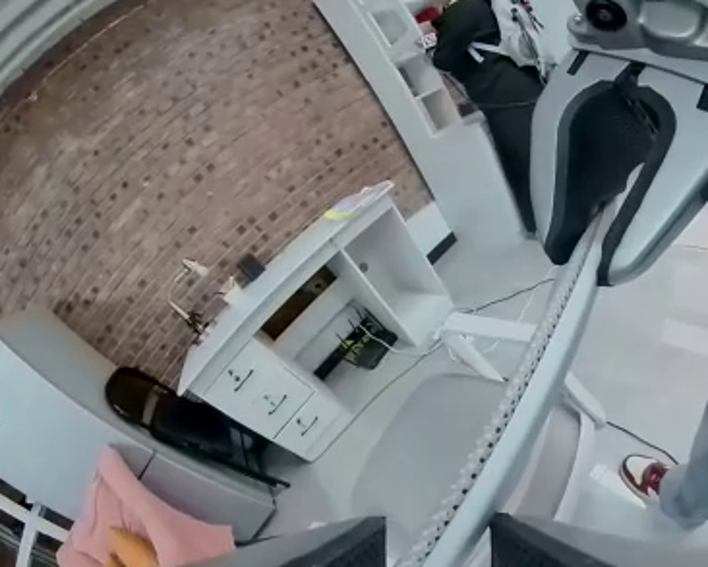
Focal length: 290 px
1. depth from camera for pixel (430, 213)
2.054 m
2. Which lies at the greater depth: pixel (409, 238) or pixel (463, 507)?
Pixel (409, 238)
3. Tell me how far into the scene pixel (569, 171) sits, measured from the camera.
0.120 m
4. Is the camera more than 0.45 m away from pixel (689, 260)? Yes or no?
Yes
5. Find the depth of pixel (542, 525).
0.062 m
